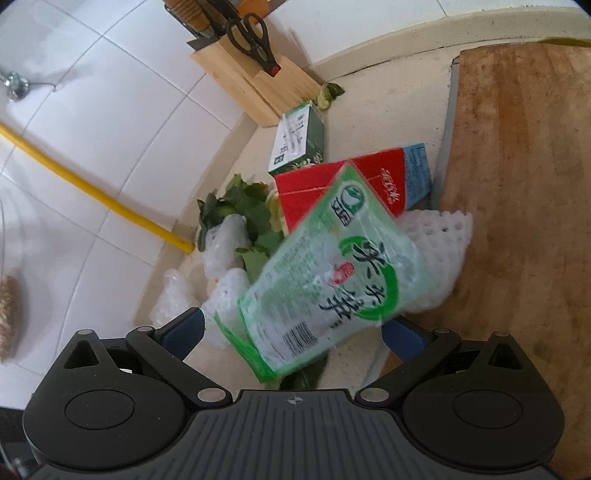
pixel [417, 448] to pixel [244, 266] straight line (cm) = 23.3
distance camera to pixel [141, 215] (cm) = 46.2
farther of pixel [234, 113] and pixel [151, 388] = pixel [234, 113]
pixel [390, 409] depth (cm) = 5.3
pixel [244, 266] depth (from camera) (cm) = 25.9
